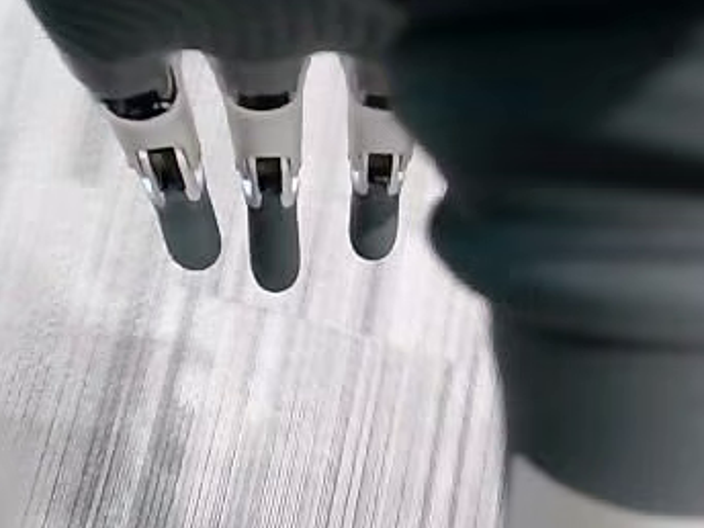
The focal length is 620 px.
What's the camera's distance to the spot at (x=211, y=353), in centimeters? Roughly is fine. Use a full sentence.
Seen from the camera, the spot at (x=211, y=353) lies at a depth of 56 cm.

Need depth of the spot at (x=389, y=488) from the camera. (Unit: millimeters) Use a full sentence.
The spot at (x=389, y=488) lies at roughly 603 mm from the camera.

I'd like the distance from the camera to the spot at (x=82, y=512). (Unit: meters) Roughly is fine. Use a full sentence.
From where the picture was taken, the spot at (x=82, y=512) is about 0.48 m away.

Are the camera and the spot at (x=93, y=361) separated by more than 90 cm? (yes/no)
no

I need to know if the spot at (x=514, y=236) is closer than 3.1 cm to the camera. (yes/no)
no

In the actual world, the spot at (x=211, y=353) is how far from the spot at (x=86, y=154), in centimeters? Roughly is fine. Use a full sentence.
The spot at (x=86, y=154) lies at a distance from the spot at (x=211, y=353) of about 21 cm.

